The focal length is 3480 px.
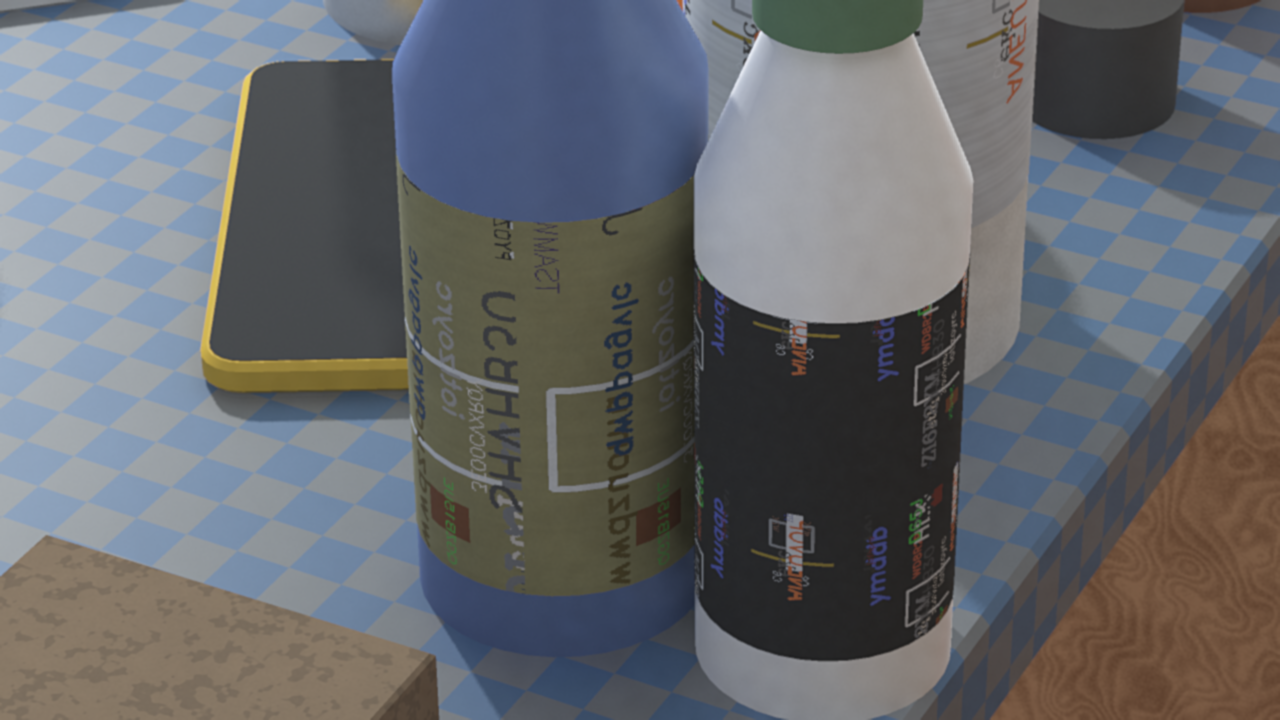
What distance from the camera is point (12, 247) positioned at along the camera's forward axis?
81.8 centimetres

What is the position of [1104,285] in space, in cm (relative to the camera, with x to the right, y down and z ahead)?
(10.7, -1.7, 79.9)

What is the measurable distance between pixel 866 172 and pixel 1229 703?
908 mm

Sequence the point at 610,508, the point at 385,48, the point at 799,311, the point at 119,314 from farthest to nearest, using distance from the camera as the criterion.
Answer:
1. the point at 385,48
2. the point at 119,314
3. the point at 610,508
4. the point at 799,311

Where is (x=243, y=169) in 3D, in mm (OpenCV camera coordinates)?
(-95, -46, 832)

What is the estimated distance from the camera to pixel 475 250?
0.637m

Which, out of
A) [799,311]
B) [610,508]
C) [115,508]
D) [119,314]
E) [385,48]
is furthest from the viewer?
[385,48]

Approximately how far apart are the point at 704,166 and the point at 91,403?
0.195 metres

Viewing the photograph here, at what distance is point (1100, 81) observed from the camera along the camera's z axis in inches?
33.39

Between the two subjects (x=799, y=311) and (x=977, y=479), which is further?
(x=977, y=479)

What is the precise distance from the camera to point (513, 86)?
621 mm

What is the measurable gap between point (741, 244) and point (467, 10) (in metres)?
0.065

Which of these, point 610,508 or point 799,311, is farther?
point 610,508

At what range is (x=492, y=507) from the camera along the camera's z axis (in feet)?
2.191

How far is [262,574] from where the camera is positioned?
708 millimetres

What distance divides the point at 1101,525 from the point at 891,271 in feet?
0.507

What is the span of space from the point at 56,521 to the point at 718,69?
0.168 m

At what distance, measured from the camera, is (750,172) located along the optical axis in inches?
24.11

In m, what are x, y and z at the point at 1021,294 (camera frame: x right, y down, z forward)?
(0.087, -0.015, 0.796)

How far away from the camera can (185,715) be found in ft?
1.948

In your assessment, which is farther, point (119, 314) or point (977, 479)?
point (119, 314)

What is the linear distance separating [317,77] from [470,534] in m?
0.227

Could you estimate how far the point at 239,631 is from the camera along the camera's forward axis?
2.013 feet
